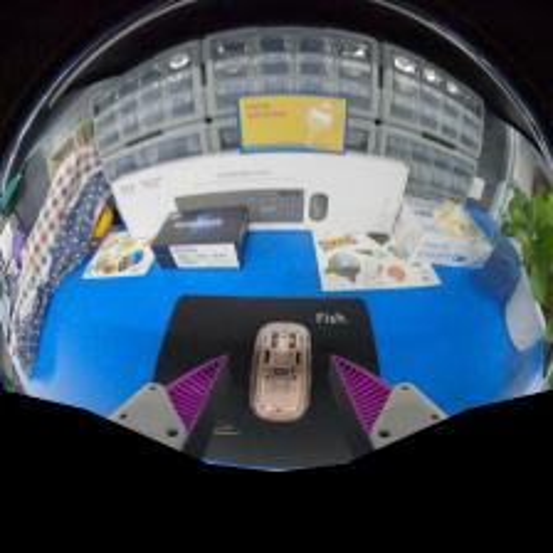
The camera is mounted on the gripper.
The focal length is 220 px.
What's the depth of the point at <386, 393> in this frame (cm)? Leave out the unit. 9.2
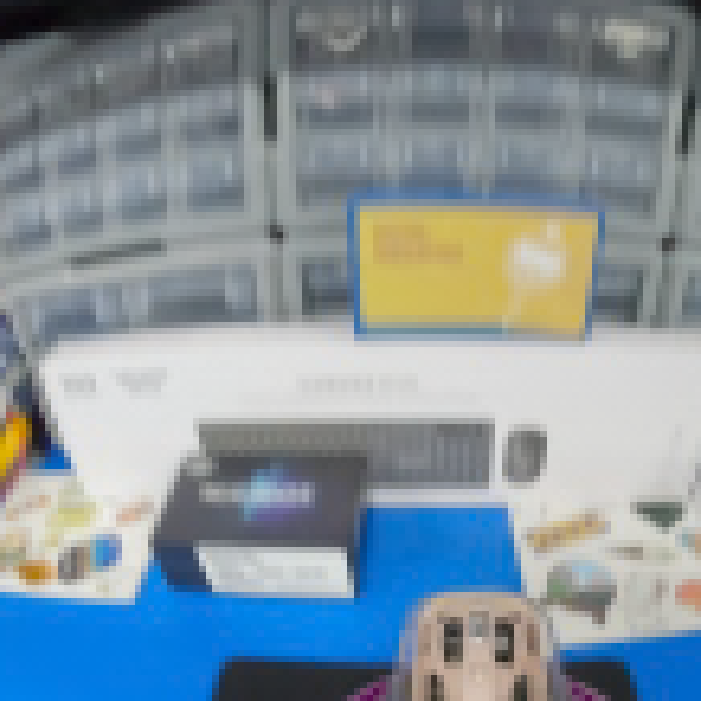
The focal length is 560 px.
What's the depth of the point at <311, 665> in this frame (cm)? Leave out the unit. 30.9
